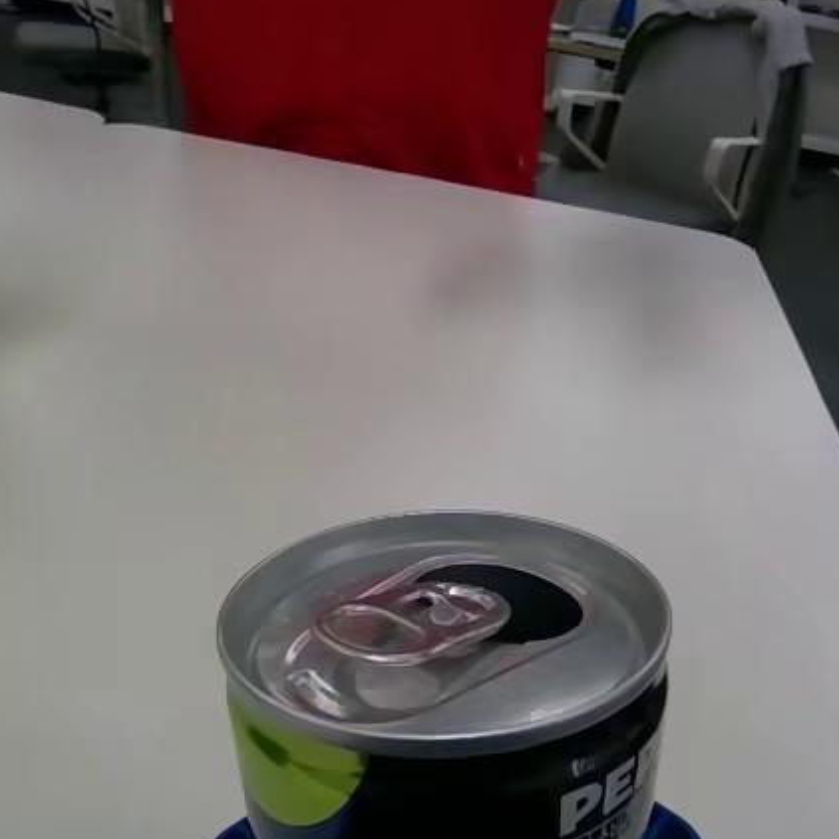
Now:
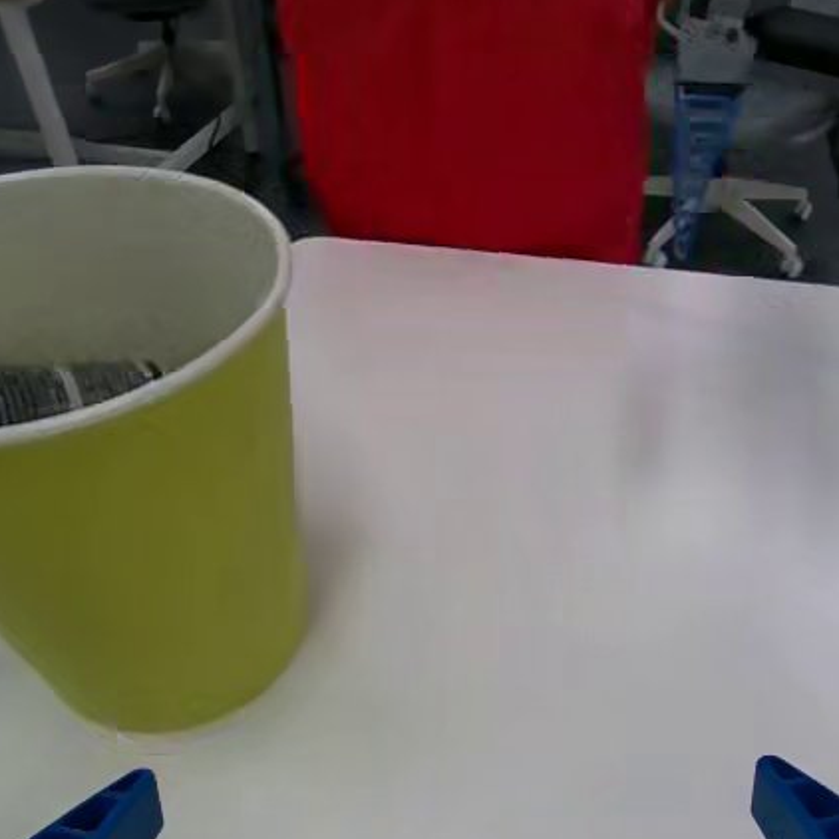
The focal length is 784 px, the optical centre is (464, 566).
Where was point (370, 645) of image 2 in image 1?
[20, 400]
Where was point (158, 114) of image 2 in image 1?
hidden
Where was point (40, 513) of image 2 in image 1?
out of view
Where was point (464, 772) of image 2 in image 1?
[88, 524]
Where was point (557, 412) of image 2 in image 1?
[358, 261]
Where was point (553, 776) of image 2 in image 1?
[222, 541]
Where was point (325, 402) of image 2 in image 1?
[79, 221]
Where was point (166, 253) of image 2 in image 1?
out of view
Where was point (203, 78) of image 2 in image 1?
hidden
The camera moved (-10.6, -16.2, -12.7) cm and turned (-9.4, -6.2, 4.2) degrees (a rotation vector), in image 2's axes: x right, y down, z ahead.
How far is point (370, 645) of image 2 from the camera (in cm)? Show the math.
Match in image 1: (20, 400)
Lens distortion: small
Without the rotation = (20, 400) rotated by (9.4, 6.2, -4.2) degrees = (94, 303)
Parallax in y = 303 - 645 = -342 px
Pixels from centre = 303 - 566 = -263 px
Depth = (focal length · move down - pixels from centre · move ahead) / parallax = (784 · (-16.2) - (-263) · (-12.7)) / (-342) = (-12700.8 - 3340.1) / (-342) = -16040.9 / (-342) = 46.9 cm
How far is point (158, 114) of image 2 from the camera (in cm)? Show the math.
Match in image 1: hidden, so can't triangulate
Estimated depth ≈ 283.8 cm
